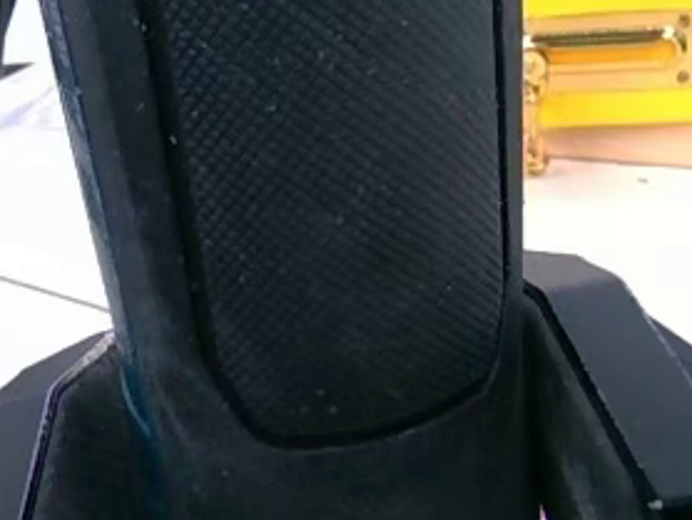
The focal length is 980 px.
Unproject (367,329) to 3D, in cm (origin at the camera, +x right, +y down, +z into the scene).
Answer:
(0.1, 0.5, 7.1)

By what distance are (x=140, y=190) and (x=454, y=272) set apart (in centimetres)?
2.3

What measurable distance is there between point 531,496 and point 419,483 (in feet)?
0.042

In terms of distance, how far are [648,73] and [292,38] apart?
36.7cm

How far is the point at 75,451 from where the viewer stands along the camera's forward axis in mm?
75

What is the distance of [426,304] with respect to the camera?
0.237 ft

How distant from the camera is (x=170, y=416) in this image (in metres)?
0.075

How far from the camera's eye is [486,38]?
0.069 metres

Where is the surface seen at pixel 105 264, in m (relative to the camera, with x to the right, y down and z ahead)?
(-0.018, 0.000, 0.072)

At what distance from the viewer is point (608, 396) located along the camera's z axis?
6.9cm

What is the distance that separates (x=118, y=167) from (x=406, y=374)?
0.086 feet

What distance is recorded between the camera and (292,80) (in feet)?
0.210

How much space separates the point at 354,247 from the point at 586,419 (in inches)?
0.79

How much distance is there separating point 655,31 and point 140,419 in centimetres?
36.0

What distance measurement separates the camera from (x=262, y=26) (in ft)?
0.206

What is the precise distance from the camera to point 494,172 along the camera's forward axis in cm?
7.2

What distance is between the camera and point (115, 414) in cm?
8.4

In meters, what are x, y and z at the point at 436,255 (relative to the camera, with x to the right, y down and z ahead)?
(0.006, 0.000, 0.071)
